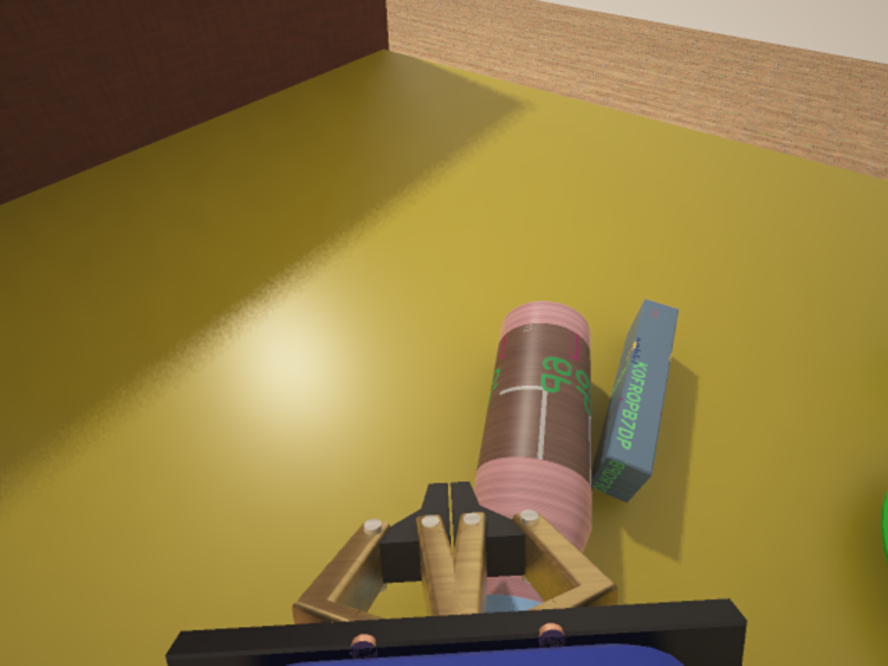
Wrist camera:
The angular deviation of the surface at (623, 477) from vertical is 0 deg.
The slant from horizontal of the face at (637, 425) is 0 deg.
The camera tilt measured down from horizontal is 49 deg.
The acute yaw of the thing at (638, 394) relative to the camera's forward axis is 24 deg.
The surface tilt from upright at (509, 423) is 54 deg.
